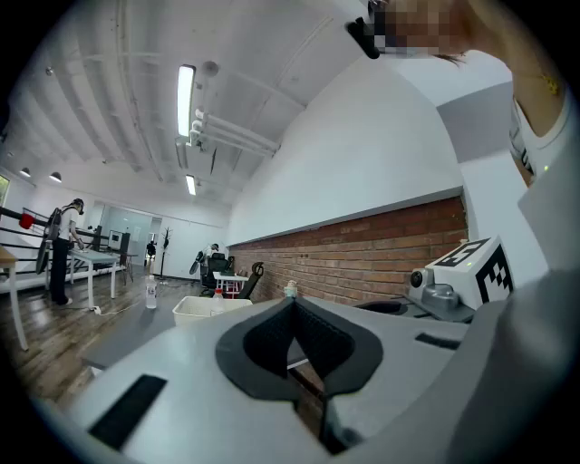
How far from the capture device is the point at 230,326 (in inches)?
2.45

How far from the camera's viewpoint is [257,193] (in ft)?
7.827

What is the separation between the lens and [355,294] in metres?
0.748

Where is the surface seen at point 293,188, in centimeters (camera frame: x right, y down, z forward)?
(2.2, -41.7, 135.0)

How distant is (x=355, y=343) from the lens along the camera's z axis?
5.0cm

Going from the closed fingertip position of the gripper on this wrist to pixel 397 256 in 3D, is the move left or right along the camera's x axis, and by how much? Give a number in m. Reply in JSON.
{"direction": "right", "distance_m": 0.538}

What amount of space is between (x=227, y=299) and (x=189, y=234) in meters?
4.876

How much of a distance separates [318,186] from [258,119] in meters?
1.793

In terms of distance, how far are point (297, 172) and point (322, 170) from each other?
38.4 centimetres

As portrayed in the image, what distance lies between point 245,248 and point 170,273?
133.37 inches

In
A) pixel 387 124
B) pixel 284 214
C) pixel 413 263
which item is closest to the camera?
pixel 413 263

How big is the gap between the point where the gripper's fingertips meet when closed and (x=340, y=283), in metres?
0.870

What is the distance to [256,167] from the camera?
9.703 feet

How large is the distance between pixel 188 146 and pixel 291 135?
69.25 inches

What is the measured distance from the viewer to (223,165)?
2.979 meters

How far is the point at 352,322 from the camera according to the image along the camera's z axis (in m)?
0.063

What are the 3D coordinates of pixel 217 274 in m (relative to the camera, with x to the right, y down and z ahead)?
(-1.365, 0.824, 2.328)

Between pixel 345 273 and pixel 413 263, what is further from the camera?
pixel 345 273

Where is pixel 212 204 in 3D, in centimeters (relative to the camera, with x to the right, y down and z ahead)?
(-306.3, -101.2, 489.3)

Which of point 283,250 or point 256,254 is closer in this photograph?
point 283,250

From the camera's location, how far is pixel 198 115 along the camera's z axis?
1.281m

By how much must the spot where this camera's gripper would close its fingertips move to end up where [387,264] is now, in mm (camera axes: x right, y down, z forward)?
(505, 128, 523)

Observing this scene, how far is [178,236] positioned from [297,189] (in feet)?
16.249

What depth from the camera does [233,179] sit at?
11.513ft

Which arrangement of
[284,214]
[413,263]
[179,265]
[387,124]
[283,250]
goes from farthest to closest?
[179,265], [283,250], [284,214], [387,124], [413,263]

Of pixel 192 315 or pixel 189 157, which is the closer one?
pixel 192 315

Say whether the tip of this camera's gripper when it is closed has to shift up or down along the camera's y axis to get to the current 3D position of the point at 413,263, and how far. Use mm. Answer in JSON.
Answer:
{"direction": "down", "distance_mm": 106}
